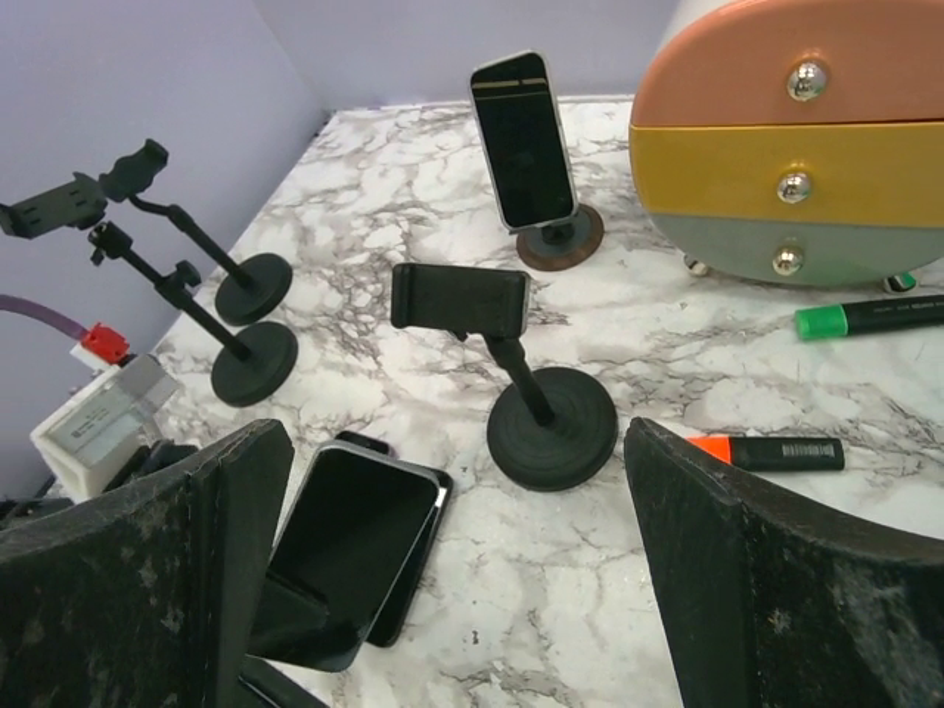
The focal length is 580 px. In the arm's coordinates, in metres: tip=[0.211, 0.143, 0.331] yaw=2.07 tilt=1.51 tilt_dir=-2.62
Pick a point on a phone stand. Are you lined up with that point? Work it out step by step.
Phone stand: at (552, 421)
Spot straight below the gripper: (633, 648)
Error right in the image ≈ -0.036 m
Error up in the image ≈ 0.171 m
Image right, in the arm's axes = (cos(yaw), sin(yaw)) = (cos(2.07), sin(2.07)) = (-0.479, 0.878)
Image up, in the arm's axes = (-sin(yaw), cos(yaw)) = (-0.878, -0.479)
Move = error right · image right + error up · image up = -0.036 · (-0.479, 0.878) + 0.171 · (-0.878, -0.479) = (-0.133, -0.114) m
Target = tip + move = (0.211, 0.143) + (-0.133, -0.114) = (0.078, 0.029) m
Distance to move = √((-0.133)² + (-0.114)²) = 0.175 m
Lined up (within 0.02 m)? 0.175 ≥ 0.02, so no
